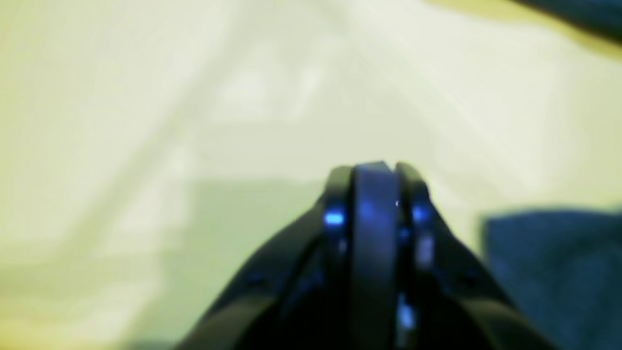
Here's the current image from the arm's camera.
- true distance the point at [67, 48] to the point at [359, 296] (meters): 0.13
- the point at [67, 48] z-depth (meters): 0.17
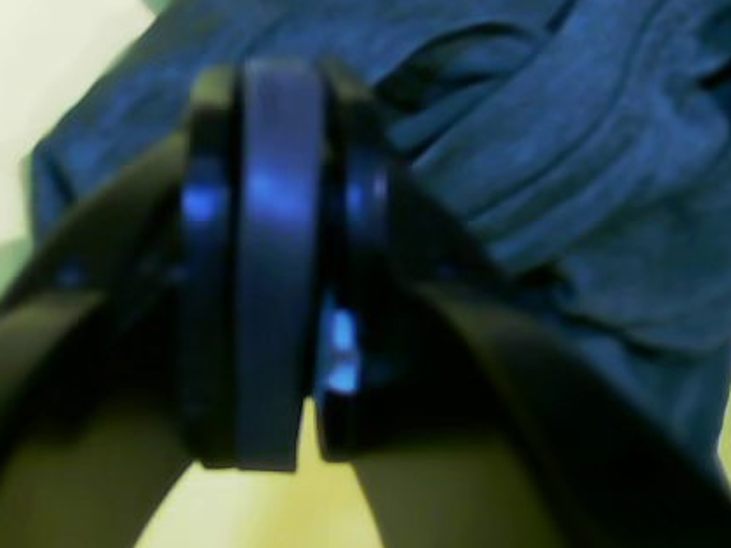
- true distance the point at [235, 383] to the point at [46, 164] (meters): 0.08
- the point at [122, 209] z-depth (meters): 0.09
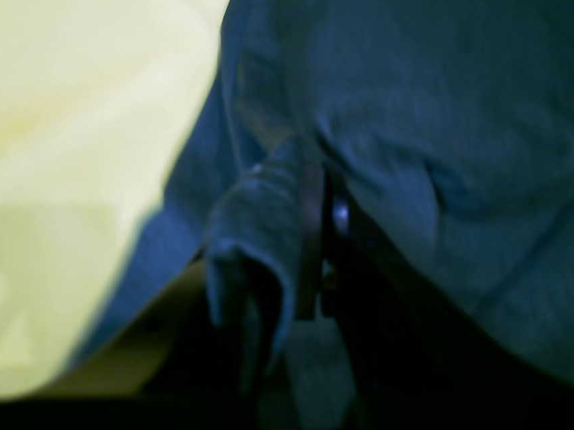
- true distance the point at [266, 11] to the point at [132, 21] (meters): 0.07
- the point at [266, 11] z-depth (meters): 0.20
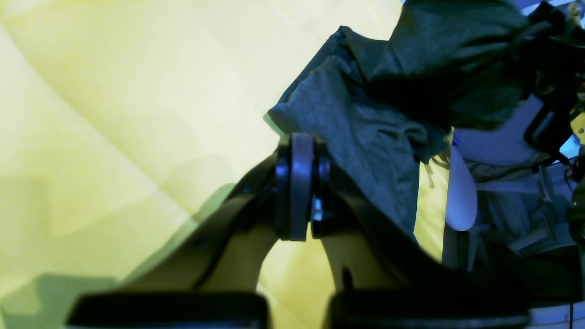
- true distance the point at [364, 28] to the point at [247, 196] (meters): 0.38
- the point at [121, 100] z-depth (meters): 0.14
